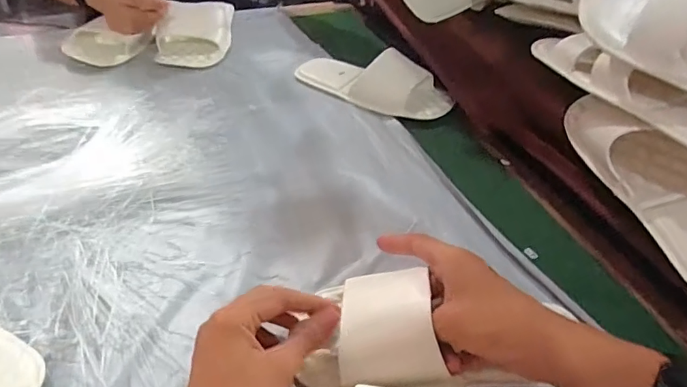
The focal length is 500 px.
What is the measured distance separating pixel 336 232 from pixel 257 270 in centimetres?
8.9

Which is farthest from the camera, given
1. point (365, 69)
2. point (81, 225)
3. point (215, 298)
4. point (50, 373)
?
point (365, 69)

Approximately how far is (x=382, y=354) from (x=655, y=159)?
288 millimetres

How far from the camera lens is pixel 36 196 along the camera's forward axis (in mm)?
498

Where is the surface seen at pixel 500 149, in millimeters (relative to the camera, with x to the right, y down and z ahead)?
(187, -52, 596)

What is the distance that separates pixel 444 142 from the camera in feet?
2.01

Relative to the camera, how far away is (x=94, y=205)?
490 mm

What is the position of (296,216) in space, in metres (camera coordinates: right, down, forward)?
(-0.048, 0.023, 0.511)

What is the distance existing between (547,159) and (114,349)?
439mm

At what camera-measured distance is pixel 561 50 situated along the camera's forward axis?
0.48 metres

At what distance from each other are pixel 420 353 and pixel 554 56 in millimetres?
308

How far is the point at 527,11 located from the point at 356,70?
239 mm

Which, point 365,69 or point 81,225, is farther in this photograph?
point 365,69

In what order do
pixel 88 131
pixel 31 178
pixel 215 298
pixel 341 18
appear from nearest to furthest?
pixel 215 298
pixel 31 178
pixel 88 131
pixel 341 18

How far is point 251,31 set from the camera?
871 millimetres

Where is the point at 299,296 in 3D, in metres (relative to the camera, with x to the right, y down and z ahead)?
(-0.032, 0.076, 0.368)

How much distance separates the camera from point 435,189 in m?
0.54

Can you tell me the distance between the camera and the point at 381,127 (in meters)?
0.64

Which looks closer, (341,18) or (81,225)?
(81,225)

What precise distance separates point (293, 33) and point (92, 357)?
654 mm

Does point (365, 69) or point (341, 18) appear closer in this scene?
point (365, 69)

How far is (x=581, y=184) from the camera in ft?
1.56

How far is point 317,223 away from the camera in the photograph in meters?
0.51
